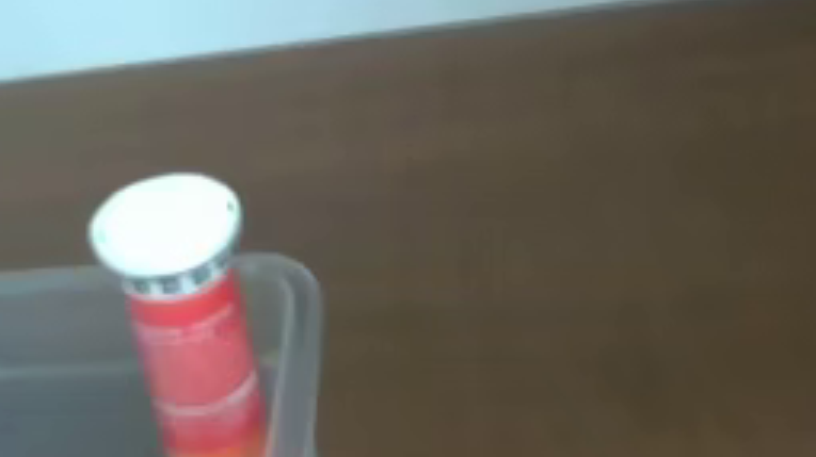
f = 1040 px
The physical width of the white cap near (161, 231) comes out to 3 centimeters.
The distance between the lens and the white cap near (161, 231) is 24 centimeters.
